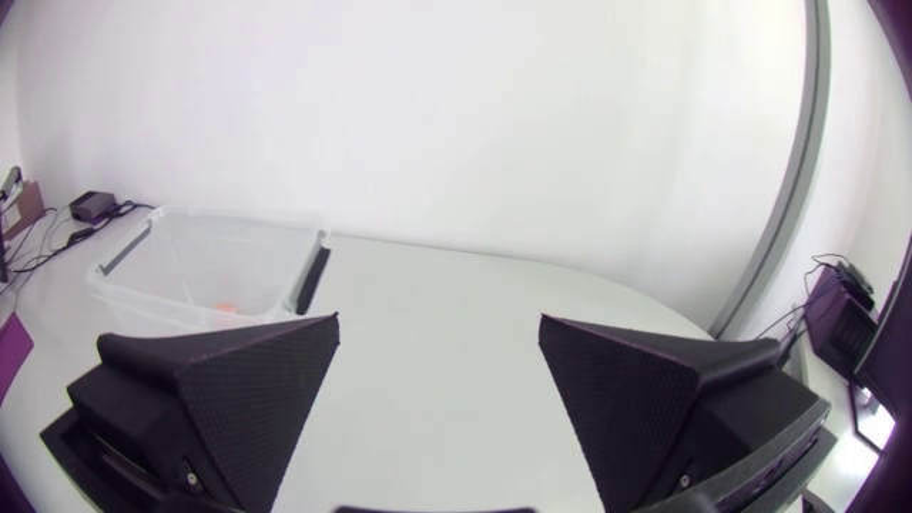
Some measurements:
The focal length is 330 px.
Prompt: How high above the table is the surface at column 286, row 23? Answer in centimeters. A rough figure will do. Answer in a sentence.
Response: Its height is 43cm.

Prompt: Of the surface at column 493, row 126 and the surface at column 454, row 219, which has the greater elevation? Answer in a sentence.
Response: The surface at column 493, row 126 is higher.

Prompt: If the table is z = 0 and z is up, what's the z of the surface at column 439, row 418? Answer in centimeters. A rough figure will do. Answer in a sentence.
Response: It's 0cm up.

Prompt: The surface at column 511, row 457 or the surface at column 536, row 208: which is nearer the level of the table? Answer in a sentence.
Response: It's the surface at column 511, row 457.

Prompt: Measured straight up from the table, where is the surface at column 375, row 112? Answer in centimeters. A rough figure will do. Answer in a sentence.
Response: It's 26cm up.

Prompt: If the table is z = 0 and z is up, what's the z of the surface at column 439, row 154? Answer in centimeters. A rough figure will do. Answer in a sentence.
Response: Its height is 19cm.

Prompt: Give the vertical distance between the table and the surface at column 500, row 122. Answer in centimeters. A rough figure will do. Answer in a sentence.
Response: Its height is 26cm.

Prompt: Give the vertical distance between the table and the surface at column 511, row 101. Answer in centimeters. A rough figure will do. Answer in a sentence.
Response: Its height is 30cm.

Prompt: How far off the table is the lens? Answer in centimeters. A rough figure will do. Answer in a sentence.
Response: The camera is at 35cm.

